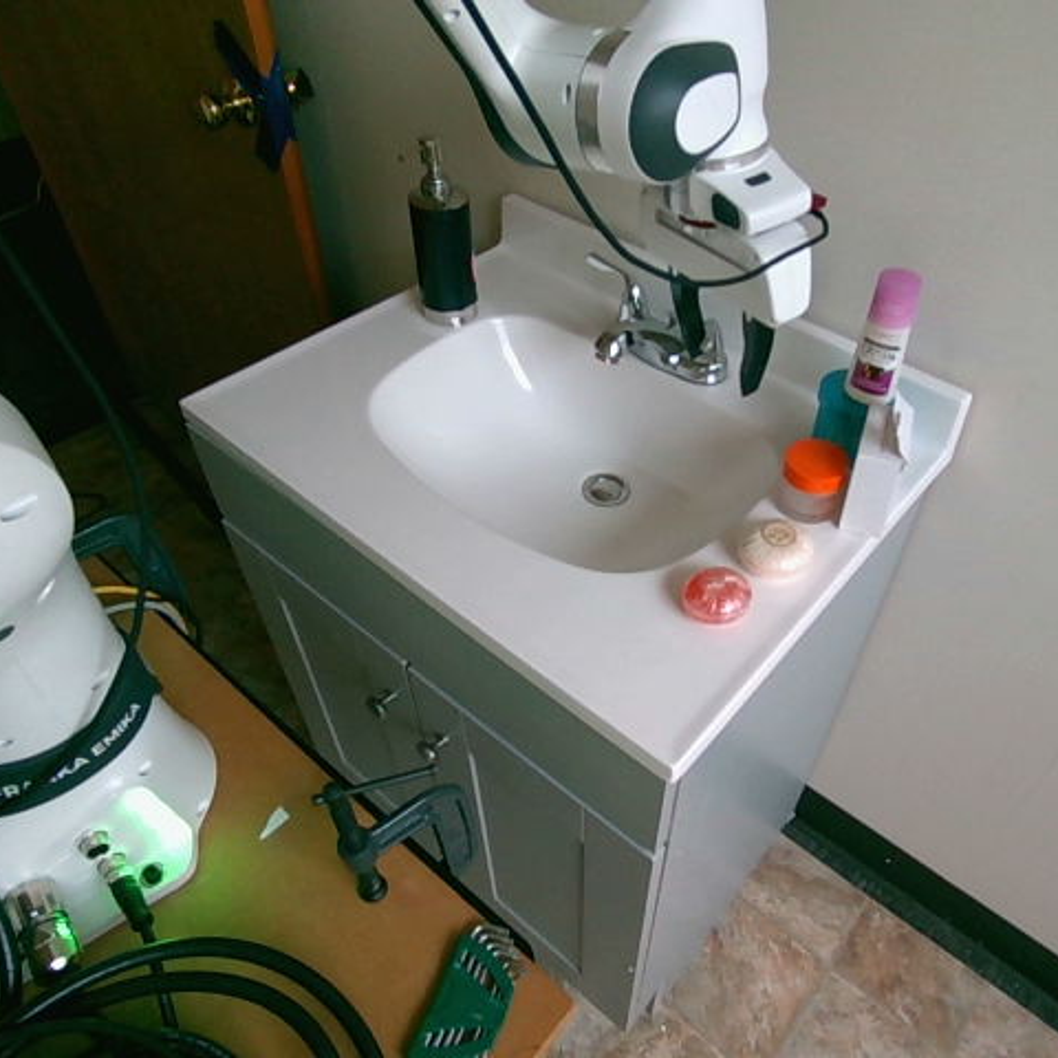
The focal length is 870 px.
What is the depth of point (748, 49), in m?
0.601
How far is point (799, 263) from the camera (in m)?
0.664
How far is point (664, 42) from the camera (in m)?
0.541
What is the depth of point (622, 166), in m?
0.584
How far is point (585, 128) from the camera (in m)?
0.575
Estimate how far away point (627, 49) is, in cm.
54.7
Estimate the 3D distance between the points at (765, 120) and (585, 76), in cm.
16.3
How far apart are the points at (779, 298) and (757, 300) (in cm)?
2.9
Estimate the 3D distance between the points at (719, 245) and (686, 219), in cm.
3.4
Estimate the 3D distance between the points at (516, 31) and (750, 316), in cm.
27.7
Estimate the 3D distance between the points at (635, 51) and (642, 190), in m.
0.222
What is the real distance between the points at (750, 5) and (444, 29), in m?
0.206
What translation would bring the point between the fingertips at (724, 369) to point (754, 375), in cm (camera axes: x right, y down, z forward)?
2.2, 1.5, -4.7
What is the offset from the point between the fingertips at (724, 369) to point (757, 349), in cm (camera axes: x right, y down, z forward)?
2.0, -0.4, -7.2
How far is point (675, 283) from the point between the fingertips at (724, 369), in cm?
9.2
